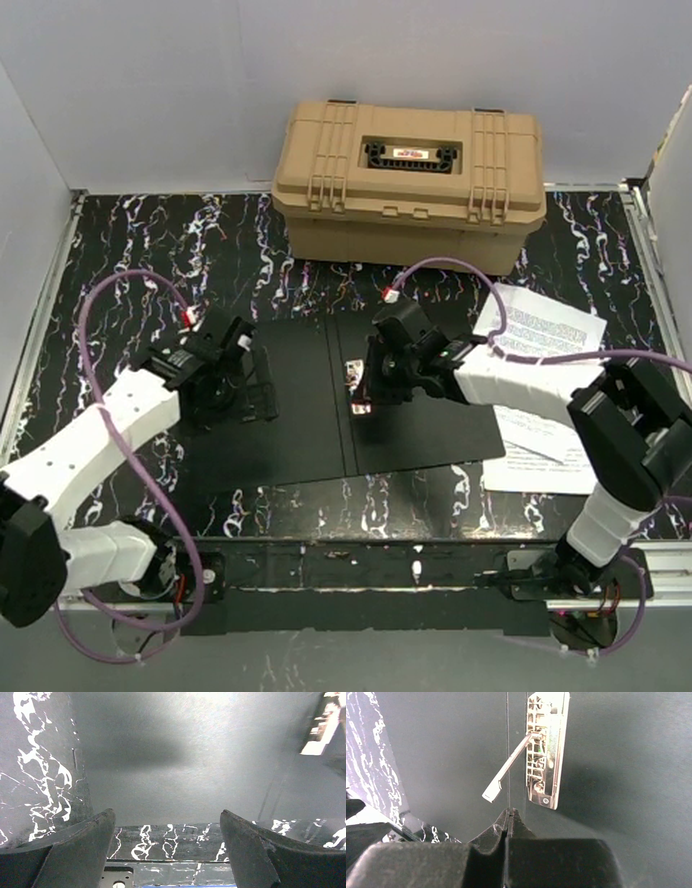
(1) Q: distance between the spot at pixel (x=618, y=767) and the spot at pixel (x=569, y=754) in meters? Roughly is fine.
Solution: 0.04 m
(2) In this image, is the clip at pixel (x=546, y=753) over 0.2 m away from the camera?
Solution: no
(3) Tell me whether the spot at pixel (x=424, y=721) is closer to the camera than the spot at pixel (x=683, y=863).
Solution: no
